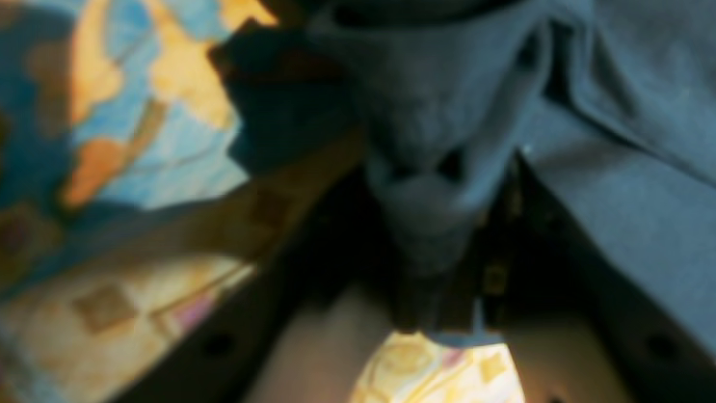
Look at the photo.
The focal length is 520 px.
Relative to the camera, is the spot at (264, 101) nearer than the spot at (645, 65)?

Yes

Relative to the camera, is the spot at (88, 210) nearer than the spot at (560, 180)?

Yes

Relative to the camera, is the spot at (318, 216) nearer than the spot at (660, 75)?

Yes

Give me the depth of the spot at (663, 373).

Approximately 5.6 centimetres

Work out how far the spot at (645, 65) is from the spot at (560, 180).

Approximately 3.7 centimetres

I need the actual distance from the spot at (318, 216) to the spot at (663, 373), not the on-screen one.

Approximately 5.7 centimetres

